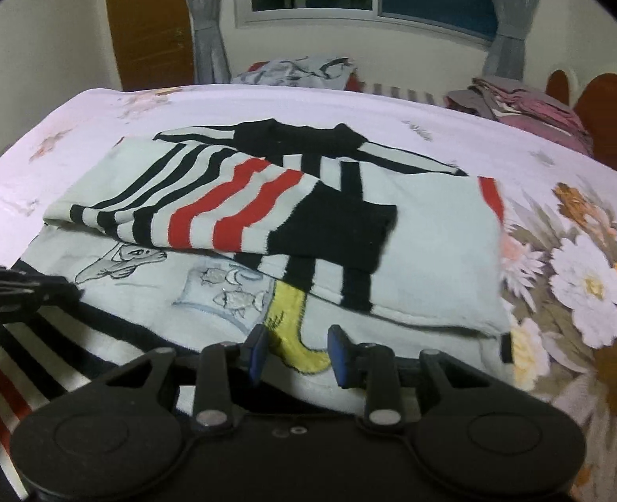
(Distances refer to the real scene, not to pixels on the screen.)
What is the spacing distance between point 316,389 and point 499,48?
6.307 ft

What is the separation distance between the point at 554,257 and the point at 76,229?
0.470m

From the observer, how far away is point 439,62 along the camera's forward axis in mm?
1364

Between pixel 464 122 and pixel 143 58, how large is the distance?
93.26 inches

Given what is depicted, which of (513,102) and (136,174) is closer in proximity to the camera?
(136,174)

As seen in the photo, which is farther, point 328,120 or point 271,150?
point 328,120

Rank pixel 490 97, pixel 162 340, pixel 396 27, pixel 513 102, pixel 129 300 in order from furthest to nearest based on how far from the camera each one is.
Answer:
pixel 396 27 > pixel 490 97 > pixel 513 102 > pixel 129 300 > pixel 162 340

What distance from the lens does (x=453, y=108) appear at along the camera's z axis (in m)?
1.119

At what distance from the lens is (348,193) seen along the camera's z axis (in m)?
0.238

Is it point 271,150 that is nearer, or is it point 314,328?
point 314,328

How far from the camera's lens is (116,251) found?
21.1cm

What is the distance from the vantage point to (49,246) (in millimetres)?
212

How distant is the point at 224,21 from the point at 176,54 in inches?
17.12

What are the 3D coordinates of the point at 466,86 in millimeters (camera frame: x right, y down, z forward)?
(959, -1009, 1404)

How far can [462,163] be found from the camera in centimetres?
31.3

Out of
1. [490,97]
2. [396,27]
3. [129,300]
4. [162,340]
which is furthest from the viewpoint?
[396,27]

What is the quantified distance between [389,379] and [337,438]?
0.096 ft

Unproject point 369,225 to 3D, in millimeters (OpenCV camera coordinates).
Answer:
(44, -18, 208)

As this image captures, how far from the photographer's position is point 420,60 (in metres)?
1.391

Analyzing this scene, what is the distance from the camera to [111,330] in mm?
159

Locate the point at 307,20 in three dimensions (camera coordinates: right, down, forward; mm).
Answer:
(3, -1408, 1392)

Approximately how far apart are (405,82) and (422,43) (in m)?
0.289

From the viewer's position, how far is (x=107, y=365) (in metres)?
0.139
